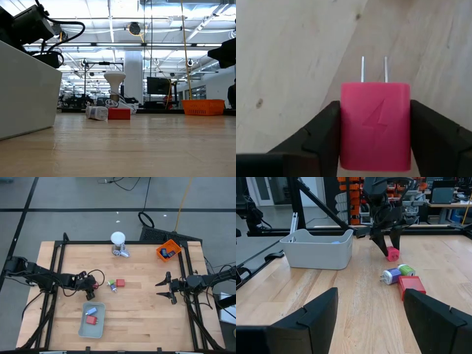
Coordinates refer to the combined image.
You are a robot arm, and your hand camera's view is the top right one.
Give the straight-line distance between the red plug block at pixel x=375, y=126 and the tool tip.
About 0.020 m straight-line.

